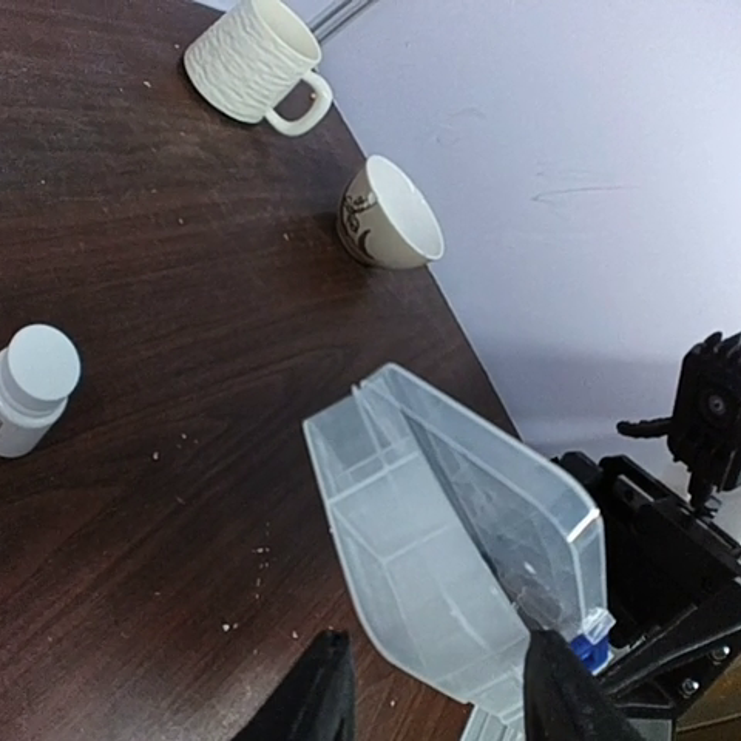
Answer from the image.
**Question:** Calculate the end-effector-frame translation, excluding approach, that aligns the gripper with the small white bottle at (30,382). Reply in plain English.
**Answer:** 0.134 m left and 0.032 m up to line up with the small white bottle at (30,382).

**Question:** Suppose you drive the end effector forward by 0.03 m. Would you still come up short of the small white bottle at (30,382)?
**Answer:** yes

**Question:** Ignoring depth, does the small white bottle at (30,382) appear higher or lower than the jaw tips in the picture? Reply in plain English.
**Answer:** The small white bottle at (30,382) is higher in the picture.

